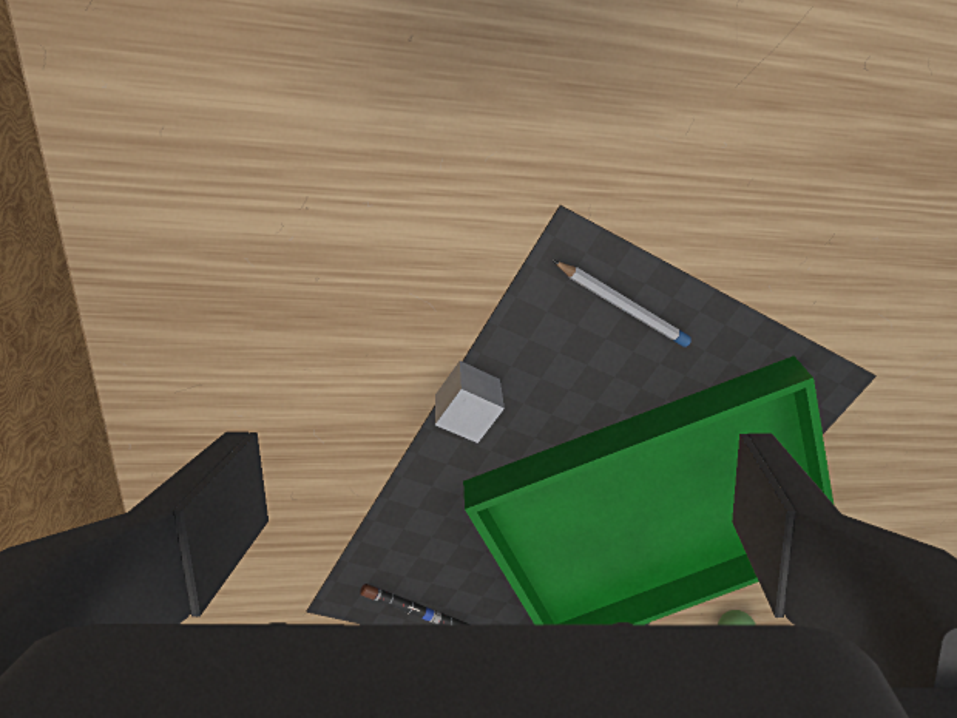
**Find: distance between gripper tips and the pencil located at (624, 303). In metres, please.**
0.265

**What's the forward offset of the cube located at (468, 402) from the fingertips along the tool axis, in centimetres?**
23.2

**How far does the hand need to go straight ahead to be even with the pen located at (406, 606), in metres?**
0.291

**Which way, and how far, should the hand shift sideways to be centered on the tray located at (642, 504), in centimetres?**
right: 7.5

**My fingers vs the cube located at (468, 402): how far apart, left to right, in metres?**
left: 0.038

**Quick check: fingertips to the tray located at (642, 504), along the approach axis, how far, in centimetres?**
30.5

